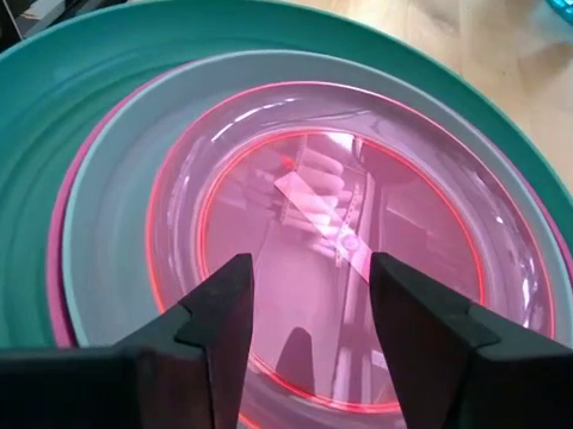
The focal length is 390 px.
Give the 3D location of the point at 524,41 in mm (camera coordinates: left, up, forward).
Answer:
(-205, 149, 336)

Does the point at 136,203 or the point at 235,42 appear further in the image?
the point at 235,42

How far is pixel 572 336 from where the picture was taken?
137mm

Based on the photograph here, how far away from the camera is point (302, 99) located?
17.3 centimetres

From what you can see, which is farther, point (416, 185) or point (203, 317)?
point (416, 185)

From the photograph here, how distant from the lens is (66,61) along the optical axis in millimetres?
156

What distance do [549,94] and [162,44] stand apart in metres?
0.282

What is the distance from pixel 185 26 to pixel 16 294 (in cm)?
14.2

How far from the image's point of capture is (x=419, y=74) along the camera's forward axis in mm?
203

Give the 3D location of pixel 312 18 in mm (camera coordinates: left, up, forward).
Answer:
(-14, 105, 206)

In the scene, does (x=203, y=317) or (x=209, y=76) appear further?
(x=209, y=76)

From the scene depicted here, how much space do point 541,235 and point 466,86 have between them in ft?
0.275

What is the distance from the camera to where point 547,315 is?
143mm

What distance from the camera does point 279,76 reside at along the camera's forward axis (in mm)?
178

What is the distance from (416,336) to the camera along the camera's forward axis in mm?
78

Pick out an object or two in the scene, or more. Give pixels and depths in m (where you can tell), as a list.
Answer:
- pale teal plate (108, 203): 0.130 m
- translucent pink plate (309, 192)
- magenta plate (56, 262): 0.113 m

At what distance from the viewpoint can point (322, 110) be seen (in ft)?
0.575

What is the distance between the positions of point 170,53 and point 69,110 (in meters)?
0.056
